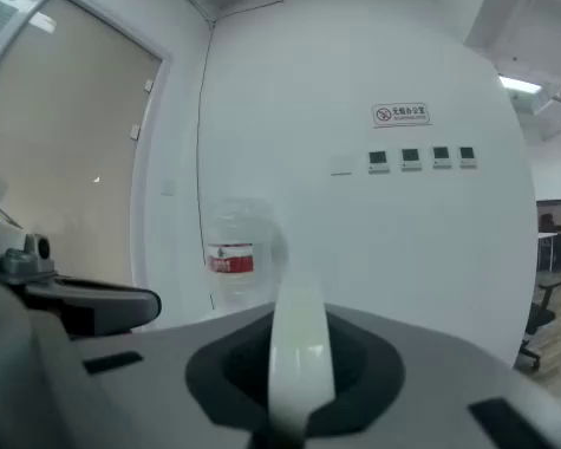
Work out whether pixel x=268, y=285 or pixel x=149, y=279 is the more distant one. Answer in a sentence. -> That would be pixel x=149, y=279.
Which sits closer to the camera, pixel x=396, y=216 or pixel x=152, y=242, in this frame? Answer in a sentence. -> That's pixel x=396, y=216.
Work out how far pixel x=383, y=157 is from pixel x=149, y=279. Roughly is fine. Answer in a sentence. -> I'd say 1.37 metres.
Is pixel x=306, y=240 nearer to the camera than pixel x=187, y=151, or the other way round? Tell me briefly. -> Looks like pixel x=306, y=240.
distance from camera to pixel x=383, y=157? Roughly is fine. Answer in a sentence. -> Pixel x=383, y=157 sits about 0.64 metres away.
